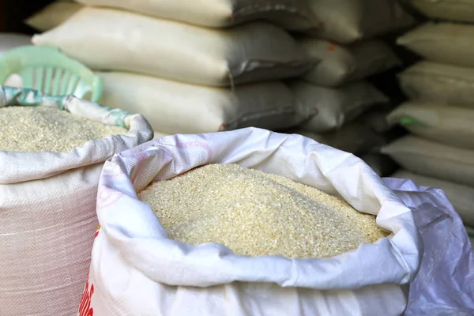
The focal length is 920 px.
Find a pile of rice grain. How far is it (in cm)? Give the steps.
Location: (257, 214)
Endpoints: (141, 195), (385, 235)
Size in pixels = sqrt((385 - 141)**2 + (235 - 195)**2) = 247 px
Real size ~ 40.9 cm
Distance from the camera = focal length * real size / size in pixels = 920 * 40.9 / 247 = 152.3 cm
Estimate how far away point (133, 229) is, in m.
1.39
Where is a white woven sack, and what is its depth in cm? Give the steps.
Location: (177, 47)
Endpoints: (35, 35), (307, 62)
Size in pixels = sqrt((307 - 35)**2 + (62 - 35)**2) = 273 px
Real size ~ 66.1 cm
Distance from the camera = focal length * real size / size in pixels = 920 * 66.1 / 273 = 222.8 cm
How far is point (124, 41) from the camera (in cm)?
221.3
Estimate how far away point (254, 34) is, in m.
2.23
